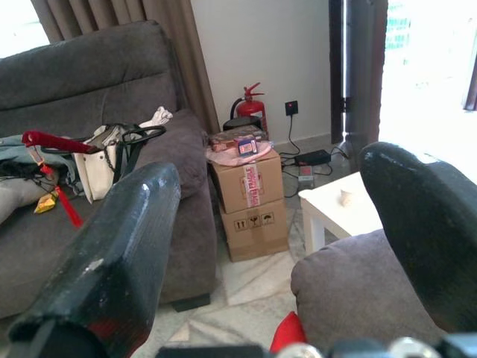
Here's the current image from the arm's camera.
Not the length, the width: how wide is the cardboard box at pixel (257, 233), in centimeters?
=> 23.5 cm.
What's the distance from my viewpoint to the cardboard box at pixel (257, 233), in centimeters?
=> 115.1 cm.
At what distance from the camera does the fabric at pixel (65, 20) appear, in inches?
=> 52.4 in.
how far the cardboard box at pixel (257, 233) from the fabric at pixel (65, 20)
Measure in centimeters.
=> 128.2 cm.
